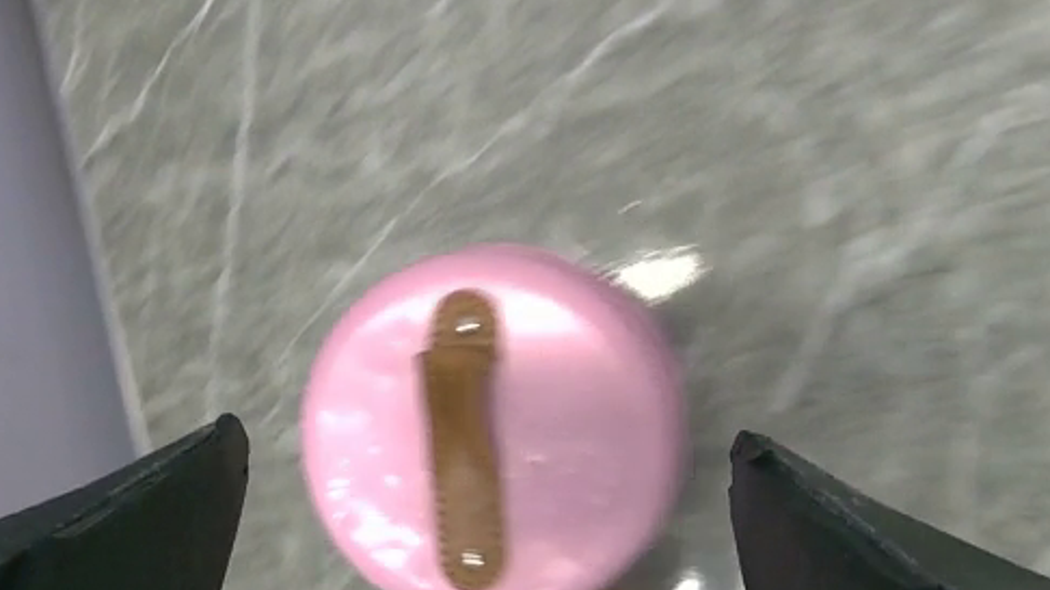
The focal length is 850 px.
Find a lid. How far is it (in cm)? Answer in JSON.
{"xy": [495, 422], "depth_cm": 23.0}
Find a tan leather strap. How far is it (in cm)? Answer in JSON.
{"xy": [459, 364], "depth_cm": 22.6}
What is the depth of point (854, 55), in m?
0.361
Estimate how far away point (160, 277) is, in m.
0.429
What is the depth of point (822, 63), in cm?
36.3
